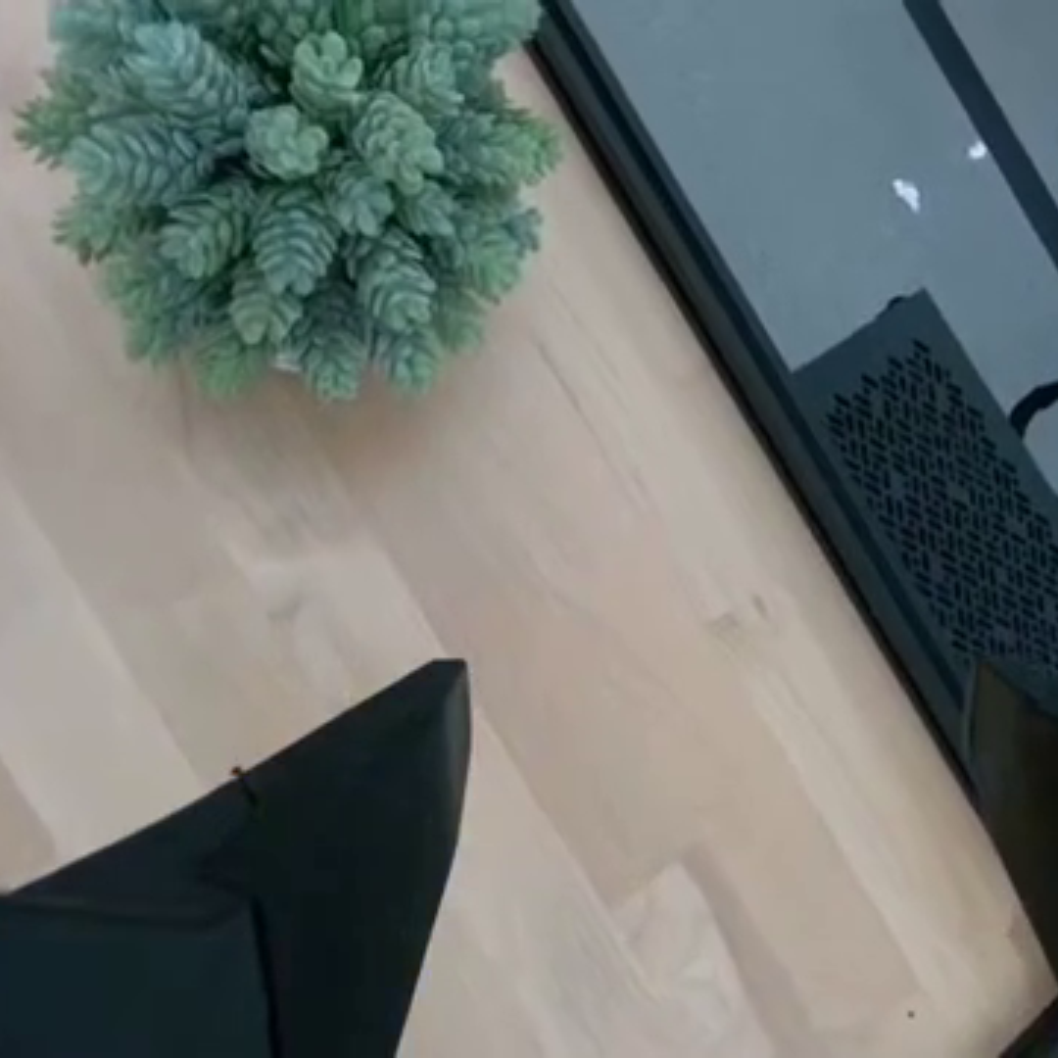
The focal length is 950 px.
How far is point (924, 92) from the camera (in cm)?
155.4
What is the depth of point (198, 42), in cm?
22.3
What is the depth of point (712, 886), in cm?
37.8
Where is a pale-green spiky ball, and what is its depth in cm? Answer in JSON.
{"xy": [304, 151], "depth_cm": 23.3}
